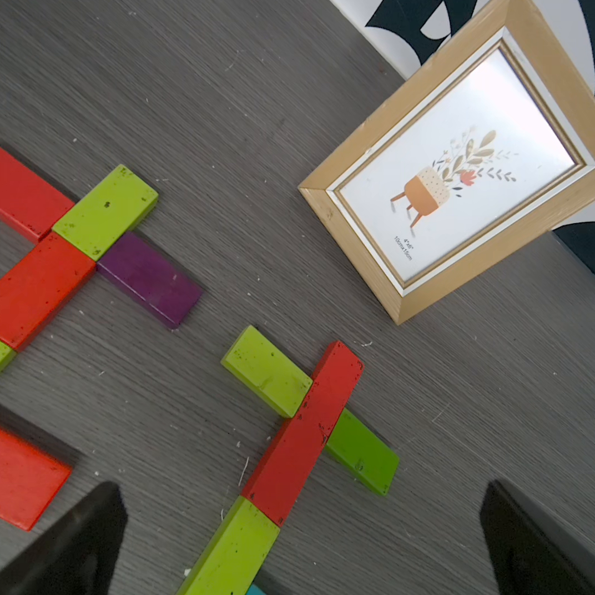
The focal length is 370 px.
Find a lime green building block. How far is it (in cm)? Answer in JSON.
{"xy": [220, 578], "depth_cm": 20.6}
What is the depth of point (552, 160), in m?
0.258
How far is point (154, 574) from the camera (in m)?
0.205
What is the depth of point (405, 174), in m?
0.290
